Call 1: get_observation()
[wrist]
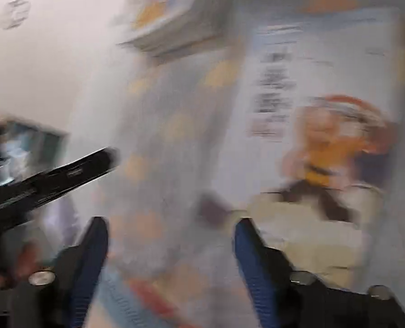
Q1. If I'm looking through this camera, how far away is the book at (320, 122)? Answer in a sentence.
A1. The camera's distance to the book at (320, 122) comes out to 20.8 cm.

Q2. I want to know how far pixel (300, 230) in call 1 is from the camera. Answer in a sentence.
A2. The photo places pixel (300, 230) in call 1 at a depth of 19.9 cm.

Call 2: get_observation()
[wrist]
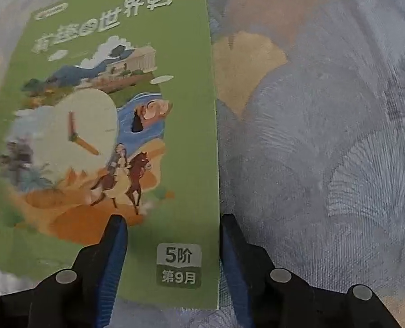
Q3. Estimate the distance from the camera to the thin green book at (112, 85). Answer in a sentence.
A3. The depth at the thin green book at (112, 85) is 16.8 cm.

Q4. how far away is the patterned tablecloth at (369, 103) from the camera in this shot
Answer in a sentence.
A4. In camera coordinates, the patterned tablecloth at (369, 103) has a depth of 9.7 cm.

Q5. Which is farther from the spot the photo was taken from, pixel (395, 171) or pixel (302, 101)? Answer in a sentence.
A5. Of pixel (395, 171) and pixel (302, 101), the more remote from the camera is pixel (302, 101).

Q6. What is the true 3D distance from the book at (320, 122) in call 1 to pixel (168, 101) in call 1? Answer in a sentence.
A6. Between the book at (320, 122) in call 1 and pixel (168, 101) in call 1, the distance is 22.0 cm.

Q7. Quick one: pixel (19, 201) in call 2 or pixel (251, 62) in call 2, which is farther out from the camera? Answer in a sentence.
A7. Of pixel (251, 62) in call 2 and pixel (19, 201) in call 2, the more remote from the camera is pixel (19, 201) in call 2.

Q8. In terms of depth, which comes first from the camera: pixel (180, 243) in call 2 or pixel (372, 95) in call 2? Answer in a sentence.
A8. Measured from the camera, the closer of pixel (180, 243) in call 2 and pixel (372, 95) in call 2 is pixel (372, 95) in call 2.

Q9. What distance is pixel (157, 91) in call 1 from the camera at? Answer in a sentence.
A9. Pixel (157, 91) in call 1 lies at roughly 39.9 cm from the camera.

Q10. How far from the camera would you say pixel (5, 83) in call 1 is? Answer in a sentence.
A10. The range from the camera to pixel (5, 83) in call 1 is 118.3 cm.

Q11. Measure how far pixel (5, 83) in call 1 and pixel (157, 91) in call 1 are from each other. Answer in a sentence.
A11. In the real scene, pixel (5, 83) in call 1 and pixel (157, 91) in call 1 are separated by 130.8 cm, point to point.

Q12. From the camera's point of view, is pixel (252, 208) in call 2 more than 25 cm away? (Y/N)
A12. N

